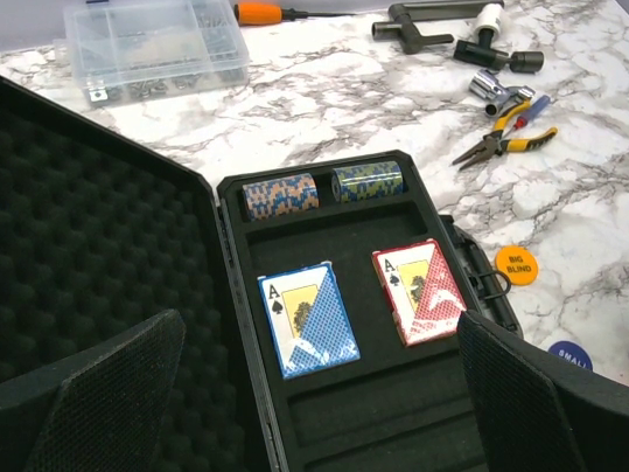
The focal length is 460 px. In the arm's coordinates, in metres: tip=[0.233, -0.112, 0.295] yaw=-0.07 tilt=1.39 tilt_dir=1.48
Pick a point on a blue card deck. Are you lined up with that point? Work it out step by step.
Blue card deck: pixel (310, 330)
Going straight down, the gripper lands at: (294, 437)
Error right in the image ≈ 0.010 m
Error up in the image ≈ 0.084 m
Image right, in the arm's axes = (cos(yaw), sin(yaw)) = (cos(-0.07), sin(-0.07)) = (0.998, -0.070)
Image up, in the arm's axes = (-sin(yaw), cos(yaw)) = (0.070, 0.998)
Move = error right × image right + error up × image up = 0.010 × (0.998, -0.070) + 0.084 × (0.070, 0.998) = (0.016, 0.083) m
Target = tip + move = (0.233, -0.112) + (0.016, 0.083) = (0.249, -0.029) m
Length of the move = √(0.016² + 0.083²) = 0.085 m
Lined up (within 0.02 m)? 0.085 ≥ 0.02, so no
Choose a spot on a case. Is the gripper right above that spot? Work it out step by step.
Case: pixel (340, 450)
Going straight down, the gripper lands at: (294, 437)
Error right in the image ≈ 0.036 m
Error up in the image ≈ -0.009 m
Image right, in the arm's axes = (cos(yaw), sin(yaw)) = (cos(-0.07), sin(-0.07)) = (0.998, -0.070)
Image up, in the arm's axes = (-sin(yaw), cos(yaw)) = (0.070, 0.998)
Move = error right × image right + error up × image up = 0.036 × (0.998, -0.070) + (-0.009) × (0.070, 0.998) = (0.035, -0.012) m
Target = tip + move = (0.233, -0.112) + (0.035, -0.012) = (0.268, -0.124) m
Length of the move = √(0.035² + (-0.012)²) = 0.037 m
Lined up (within 0.02 m)? 0.037 ≥ 0.02, so no
